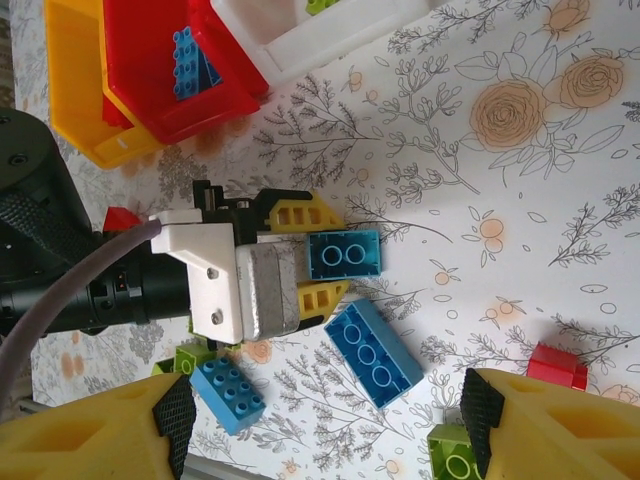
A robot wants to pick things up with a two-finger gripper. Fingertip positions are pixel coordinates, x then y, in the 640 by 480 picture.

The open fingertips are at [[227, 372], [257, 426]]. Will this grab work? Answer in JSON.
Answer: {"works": false, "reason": "finger_hits_object"}

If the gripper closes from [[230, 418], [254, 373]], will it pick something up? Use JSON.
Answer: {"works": true}

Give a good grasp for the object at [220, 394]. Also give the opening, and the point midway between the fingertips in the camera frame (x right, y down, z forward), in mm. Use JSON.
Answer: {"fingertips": [[211, 351], [265, 425]], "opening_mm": 84, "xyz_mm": [-75, 129, 342]}

